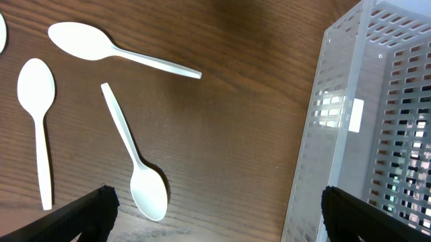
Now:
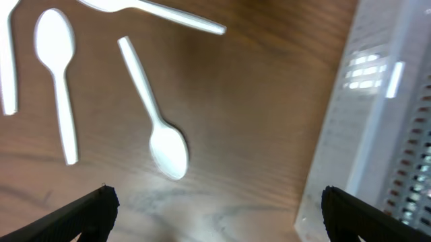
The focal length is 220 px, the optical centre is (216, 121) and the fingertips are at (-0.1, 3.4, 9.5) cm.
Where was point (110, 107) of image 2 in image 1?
[89, 149]
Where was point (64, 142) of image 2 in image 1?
[41, 186]
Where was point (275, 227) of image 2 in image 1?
out of view
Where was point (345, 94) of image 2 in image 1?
[314, 131]
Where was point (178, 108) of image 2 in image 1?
[157, 150]
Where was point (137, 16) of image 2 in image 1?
[118, 64]
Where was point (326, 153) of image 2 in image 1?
[302, 187]
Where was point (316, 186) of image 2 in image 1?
[294, 219]
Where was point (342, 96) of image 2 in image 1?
[312, 132]
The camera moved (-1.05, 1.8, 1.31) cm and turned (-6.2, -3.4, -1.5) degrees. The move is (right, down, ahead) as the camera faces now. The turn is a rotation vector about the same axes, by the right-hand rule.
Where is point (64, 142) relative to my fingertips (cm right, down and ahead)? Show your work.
In image 1: (41, 186)
Lens distortion: small, but the shift is too small to rely on once the turn is undone
Depth by eye: about 24.9 cm
Right of the camera: about -17.4 cm
Down from the camera: about 2.4 cm
From the fingertips = (right, down, depth) - fingertips = (-17.4, 2.4, 24.9) - (-0.1, 3.4, 9.5) = (-17.3, -1.0, 15.4) cm
Is that point where the fingertips would close? no
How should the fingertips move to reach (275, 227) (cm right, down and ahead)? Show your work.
In image 1: out of view, so can't triangulate
Depth by eye: about 28.2 cm
Right of the camera: about 7.6 cm
Down from the camera: about 13.8 cm
From the fingertips = (right, down, depth) - fingertips = (7.6, 13.8, 28.2) - (-0.1, 3.4, 9.5) = (7.7, 10.4, 18.7) cm
Is that point where the fingertips would close? no
